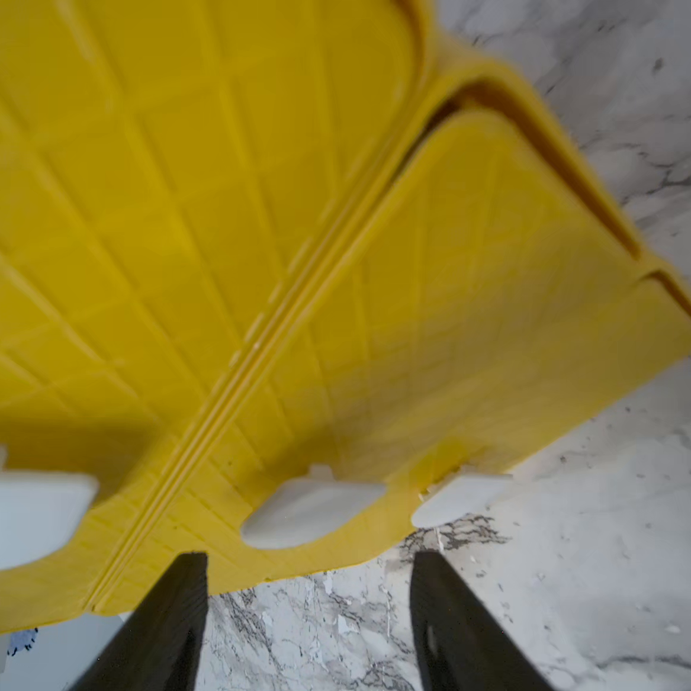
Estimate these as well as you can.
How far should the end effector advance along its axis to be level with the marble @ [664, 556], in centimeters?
3.0

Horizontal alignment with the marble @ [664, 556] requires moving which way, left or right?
right

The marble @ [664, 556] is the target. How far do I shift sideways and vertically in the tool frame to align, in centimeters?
12.3 to the right, 2.9 down

